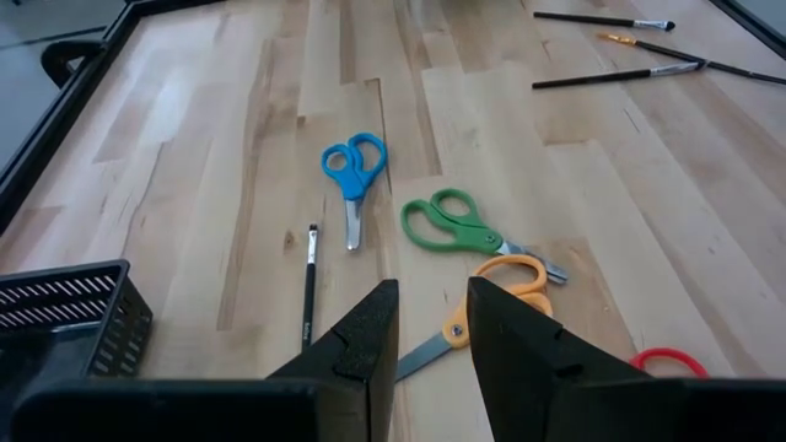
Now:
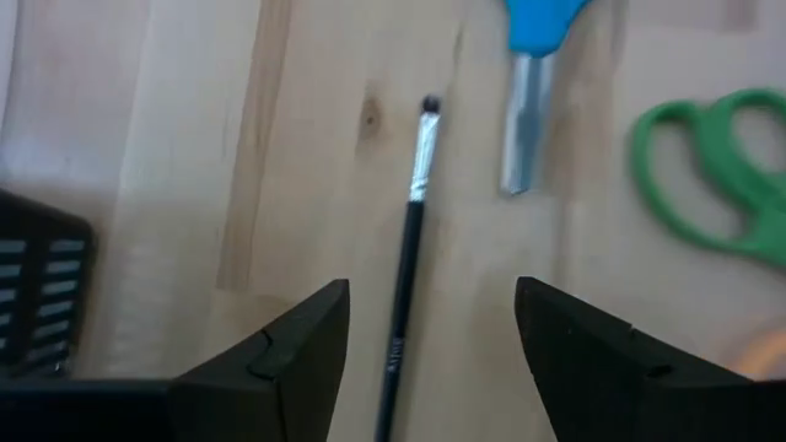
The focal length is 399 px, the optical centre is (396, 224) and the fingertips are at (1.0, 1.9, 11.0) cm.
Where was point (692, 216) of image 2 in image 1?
[434, 239]
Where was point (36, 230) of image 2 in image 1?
[130, 315]
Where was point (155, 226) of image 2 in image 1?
[184, 310]
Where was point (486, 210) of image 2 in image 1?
[343, 261]
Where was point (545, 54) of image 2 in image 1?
[358, 198]
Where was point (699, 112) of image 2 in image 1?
[424, 202]
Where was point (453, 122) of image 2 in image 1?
[324, 233]
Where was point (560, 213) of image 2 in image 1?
[377, 253]
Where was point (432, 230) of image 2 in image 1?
[320, 276]
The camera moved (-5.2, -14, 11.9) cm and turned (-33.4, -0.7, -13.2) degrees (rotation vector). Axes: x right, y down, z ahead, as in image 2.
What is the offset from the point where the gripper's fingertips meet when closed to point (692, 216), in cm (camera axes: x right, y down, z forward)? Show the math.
Match in image 1: (434, 239)
Lens distortion: small
Without the rotation = (434, 239) rotated by (33.4, 0.7, 13.2) degrees = (471, -4)
Shift in x = 471 - 692 = -221 px
Pixels from centre = 471 - 396 = 75 px
Depth = (focal length × move right - pixels from centre × move ahead) / shift = (399 × (-5.2) - 75 × 11.9) / (-221) = (-2074.8 - 892.5) / (-221) = -2967.3 / (-221) = 13.4 cm
Right of the camera ≈ 10.1 cm
Down from the camera ≈ -0.3 cm
From the fingertips = (right, down, depth) - fingertips = (10.1, -0.3, 13.4) - (1.0, 1.9, 11.0) = (9.1, -2.2, 2.4) cm
Would closing now pinch that exact spot? no
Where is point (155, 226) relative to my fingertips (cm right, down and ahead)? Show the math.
Match in image 1: (184, 310)
Lens distortion: small
Without the rotation = (184, 310) rotated by (33.4, 0.7, 13.2) degrees = (186, 14)
Shift in y = 14 - 226 = -212 px
Pixels from centre = 14 - 224 = -210 px
Depth = (focal length × move down - pixels from centre × move ahead) / shift = (399 × (-14) - (-210) × 11.9) / (-212) = (-5586 - (-2499)) / (-212) = -3087 / (-212) = 14.6 cm
Right of the camera = (x - centre x) × depth / focal length = (155 - 396) × 14.6 / 399 = -8.8 cm
Down from the camera = (y - centre y) × depth / focal length = (226 - 224) × 14.6 / 399 = 0.1 cm
From the fingertips = (right, down, depth) - fingertips = (-8.8, 0.1, 14.6) - (1.0, 1.9, 11.0) = (-9.8, -1.8, 3.6) cm
Would closing now pinch that exact spot? no
